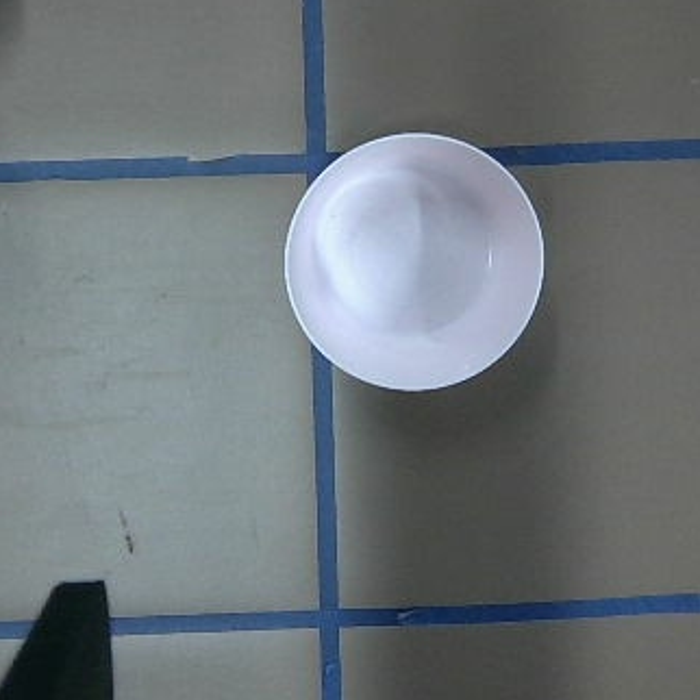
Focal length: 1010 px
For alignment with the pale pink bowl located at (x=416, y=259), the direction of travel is right.
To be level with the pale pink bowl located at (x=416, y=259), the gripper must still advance 0.347 metres.
